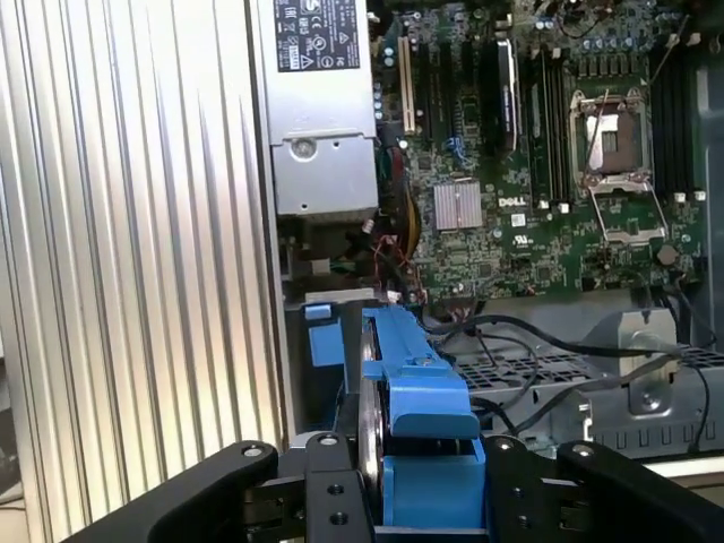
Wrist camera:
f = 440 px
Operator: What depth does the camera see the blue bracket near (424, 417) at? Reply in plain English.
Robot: The blue bracket near (424, 417) is at a depth of 3.6 inches.
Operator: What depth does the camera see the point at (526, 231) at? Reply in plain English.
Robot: The point at (526, 231) is at a depth of 16.9 inches.
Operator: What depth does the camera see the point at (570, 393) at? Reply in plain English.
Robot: The point at (570, 393) is at a depth of 13.9 inches.
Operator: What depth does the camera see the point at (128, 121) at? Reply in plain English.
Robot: The point at (128, 121) is at a depth of 17.1 inches.
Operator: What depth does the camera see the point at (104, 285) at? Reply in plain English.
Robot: The point at (104, 285) is at a depth of 17.3 inches.
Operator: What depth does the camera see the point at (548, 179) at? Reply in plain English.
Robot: The point at (548, 179) is at a depth of 16.8 inches.
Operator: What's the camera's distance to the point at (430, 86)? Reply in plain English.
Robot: The camera's distance to the point at (430, 86) comes out to 16.4 inches.
